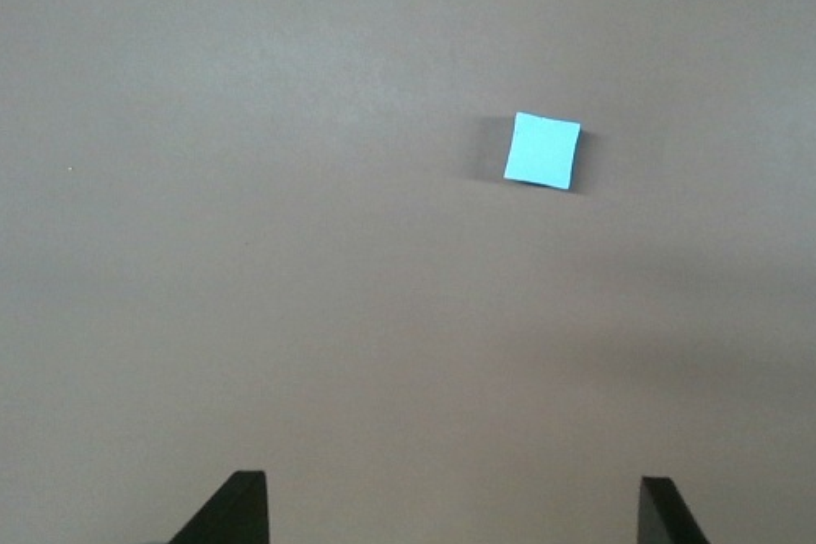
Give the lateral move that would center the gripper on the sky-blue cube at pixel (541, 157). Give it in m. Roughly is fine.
Roughly 0.05 m right for the sky-blue cube at pixel (541, 157).
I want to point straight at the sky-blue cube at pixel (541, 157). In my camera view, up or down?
Up, toward the sky-blue cube at pixel (541, 157).
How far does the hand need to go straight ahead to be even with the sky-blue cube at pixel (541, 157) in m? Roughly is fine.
The sky-blue cube at pixel (541, 157) is 0.41 m ahead.
